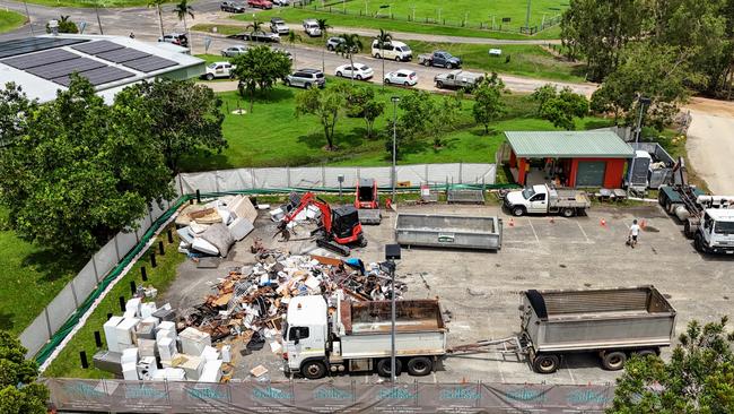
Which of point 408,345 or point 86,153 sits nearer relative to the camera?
point 408,345

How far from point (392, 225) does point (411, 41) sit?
155 feet

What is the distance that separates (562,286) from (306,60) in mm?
49983

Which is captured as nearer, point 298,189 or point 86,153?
point 86,153

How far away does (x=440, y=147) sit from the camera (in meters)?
48.8

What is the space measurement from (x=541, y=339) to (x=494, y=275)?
8.12 meters

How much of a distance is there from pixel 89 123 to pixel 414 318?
19.6m

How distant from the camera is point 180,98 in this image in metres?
40.6

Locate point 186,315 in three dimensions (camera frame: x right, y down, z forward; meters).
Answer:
(-8.28, 4.96, 29.16)

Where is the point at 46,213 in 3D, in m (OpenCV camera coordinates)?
(-14.91, 0.29, 29.55)

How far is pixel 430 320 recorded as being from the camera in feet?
87.6

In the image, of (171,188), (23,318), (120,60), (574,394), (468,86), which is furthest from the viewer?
(468,86)

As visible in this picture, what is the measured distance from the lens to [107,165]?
3183cm

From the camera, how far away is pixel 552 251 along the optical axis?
3475 cm

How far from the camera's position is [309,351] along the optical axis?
968 inches

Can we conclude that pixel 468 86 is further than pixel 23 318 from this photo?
Yes

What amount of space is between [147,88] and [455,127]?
25.2m

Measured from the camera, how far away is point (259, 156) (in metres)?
47.4

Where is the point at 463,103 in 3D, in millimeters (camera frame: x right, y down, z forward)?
(8929, -9556, 58656)

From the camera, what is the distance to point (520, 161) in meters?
42.4

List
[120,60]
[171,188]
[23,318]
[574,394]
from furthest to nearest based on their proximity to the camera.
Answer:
[120,60] > [171,188] > [23,318] > [574,394]

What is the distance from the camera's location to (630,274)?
32.4 meters

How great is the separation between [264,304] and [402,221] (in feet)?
33.6
